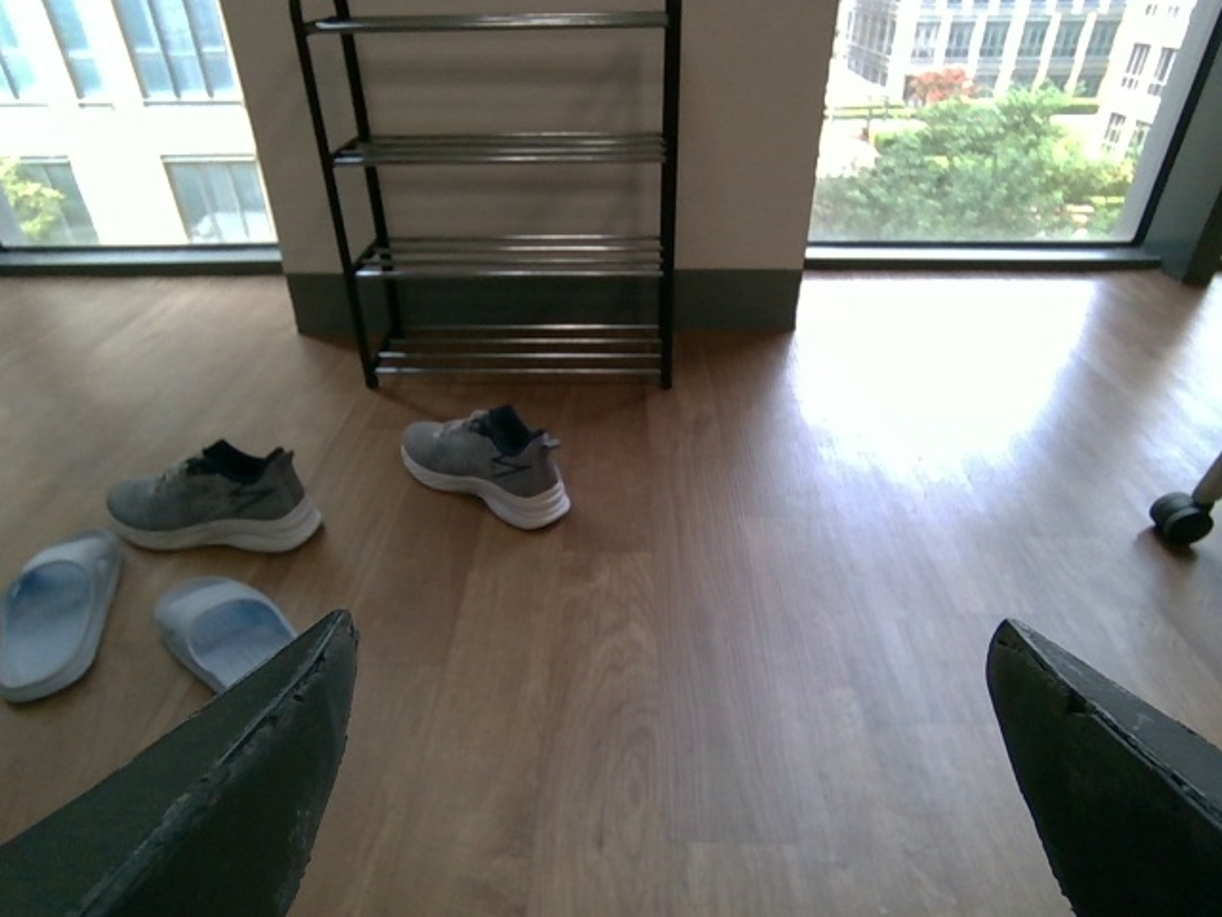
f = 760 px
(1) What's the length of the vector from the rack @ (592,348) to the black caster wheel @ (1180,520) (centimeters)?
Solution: I get 89.1 cm.
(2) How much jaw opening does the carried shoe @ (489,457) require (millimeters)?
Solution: It measures about 115 mm.
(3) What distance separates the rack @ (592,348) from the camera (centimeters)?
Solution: That's 136.0 cm.
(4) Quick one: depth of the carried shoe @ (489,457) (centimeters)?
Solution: 93.7 cm from the camera.
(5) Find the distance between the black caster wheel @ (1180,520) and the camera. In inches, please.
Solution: Somewhere near 34.9 in.
